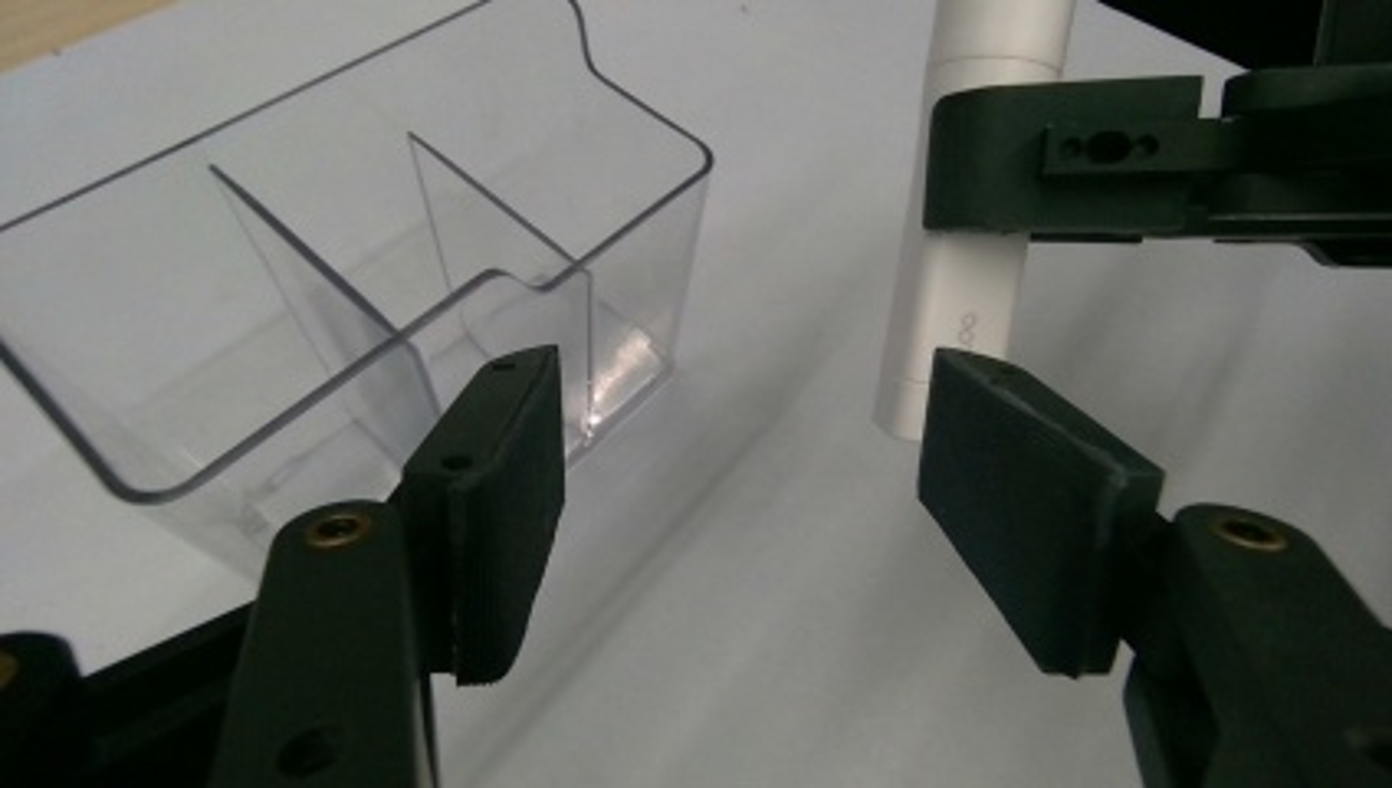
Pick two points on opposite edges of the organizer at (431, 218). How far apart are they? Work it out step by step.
Actual size ≈ 12.8 cm
Edges: (71, 440), (703, 148)
Size in the image = √((703 − 71)² + (440 − 148)²) = 696 px
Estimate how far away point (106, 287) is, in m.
0.132
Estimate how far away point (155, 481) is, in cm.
12.5
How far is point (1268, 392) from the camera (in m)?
0.265
